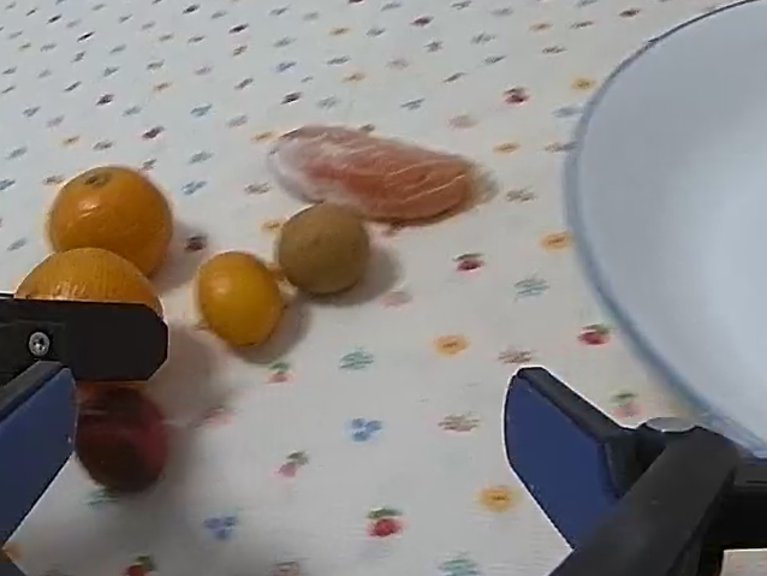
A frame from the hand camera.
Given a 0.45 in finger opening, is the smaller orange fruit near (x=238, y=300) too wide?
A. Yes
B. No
A
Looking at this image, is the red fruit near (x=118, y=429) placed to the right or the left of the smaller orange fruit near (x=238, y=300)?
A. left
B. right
A
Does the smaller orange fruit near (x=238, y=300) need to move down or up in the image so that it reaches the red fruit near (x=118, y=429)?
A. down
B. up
A
